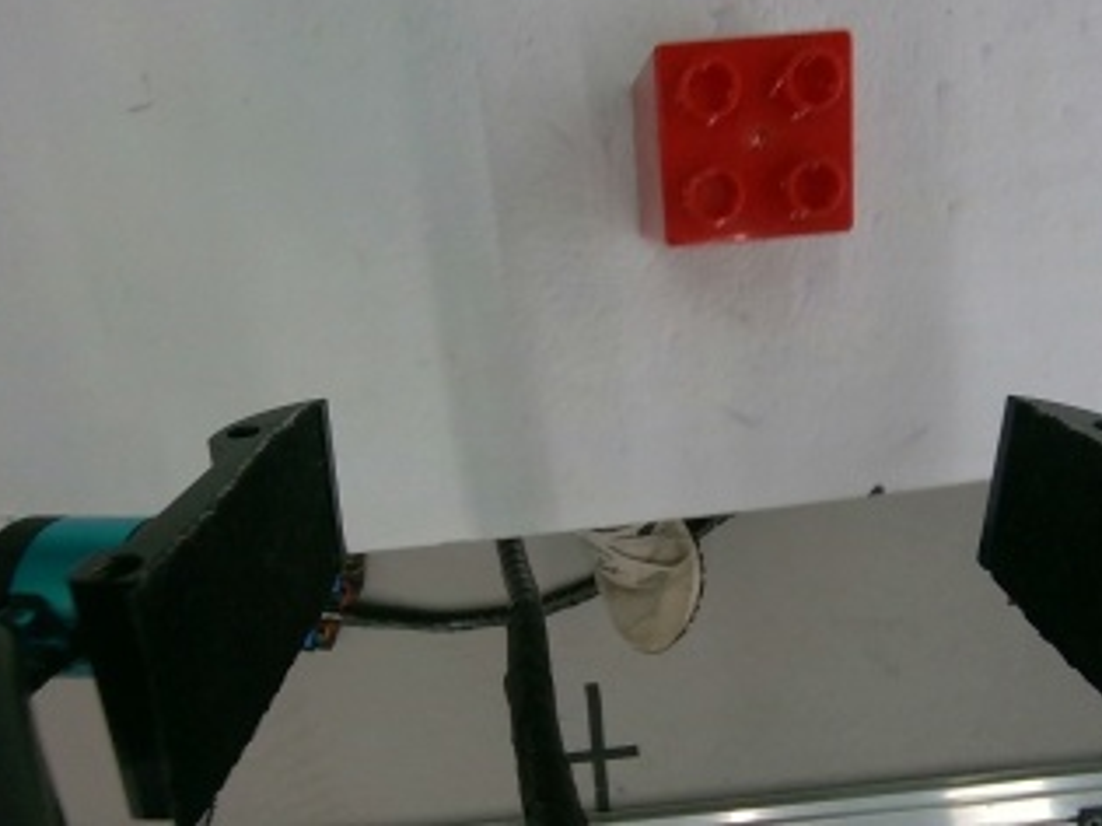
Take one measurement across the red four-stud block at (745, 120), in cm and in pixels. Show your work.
Physical span ≈ 3.1 cm
Edges: (742, 35), (751, 238)
Span in the image = √((751 − 742)² + (238 − 35)²) = 203 px
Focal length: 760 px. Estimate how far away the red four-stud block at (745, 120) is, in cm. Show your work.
Distance from the camera = focal length × physical span / span in the image = 760 × 3.1 / 203 = 11.6 cm
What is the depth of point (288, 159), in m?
0.160
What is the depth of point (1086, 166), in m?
0.166
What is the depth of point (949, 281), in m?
0.171
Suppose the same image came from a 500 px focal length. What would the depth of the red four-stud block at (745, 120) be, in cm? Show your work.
Distance from the camera = focal length × physical span / span in the image = 500 × 3.1 / 203 = 7.6 cm
